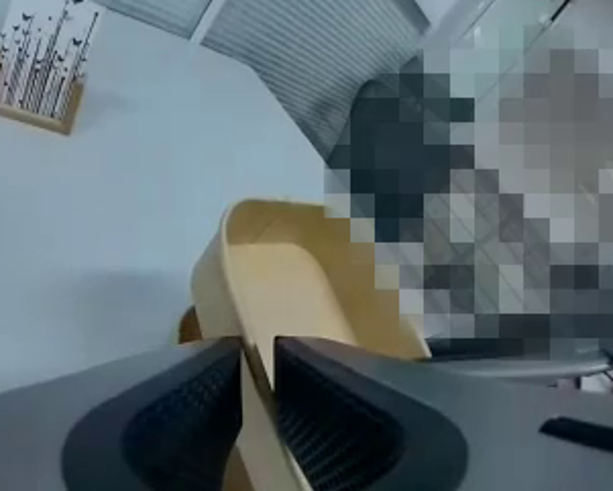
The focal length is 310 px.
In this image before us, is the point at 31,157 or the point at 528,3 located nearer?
the point at 31,157

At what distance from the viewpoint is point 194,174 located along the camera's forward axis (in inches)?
13.73

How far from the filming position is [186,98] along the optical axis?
1.452ft

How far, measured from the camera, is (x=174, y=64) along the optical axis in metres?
0.494

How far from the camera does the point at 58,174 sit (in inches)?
8.62

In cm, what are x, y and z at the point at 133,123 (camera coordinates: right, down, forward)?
(-21.6, -14.9, 32.5)

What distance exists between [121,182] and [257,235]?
0.612 feet

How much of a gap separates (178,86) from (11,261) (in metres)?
0.414

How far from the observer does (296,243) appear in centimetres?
20.4

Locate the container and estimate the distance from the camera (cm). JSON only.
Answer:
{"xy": [298, 286], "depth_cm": 18.9}

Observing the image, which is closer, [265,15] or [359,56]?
[265,15]

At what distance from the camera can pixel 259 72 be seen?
0.844 meters

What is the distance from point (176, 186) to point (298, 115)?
2.958ft

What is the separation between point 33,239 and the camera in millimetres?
179

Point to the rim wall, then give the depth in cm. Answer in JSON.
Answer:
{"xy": [255, 375], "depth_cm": 11.4}

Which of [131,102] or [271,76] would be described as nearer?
[131,102]

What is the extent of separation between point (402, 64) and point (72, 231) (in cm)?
134.4

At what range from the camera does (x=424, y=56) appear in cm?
116.9

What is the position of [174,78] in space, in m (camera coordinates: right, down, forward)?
(-0.234, -0.294, 0.459)
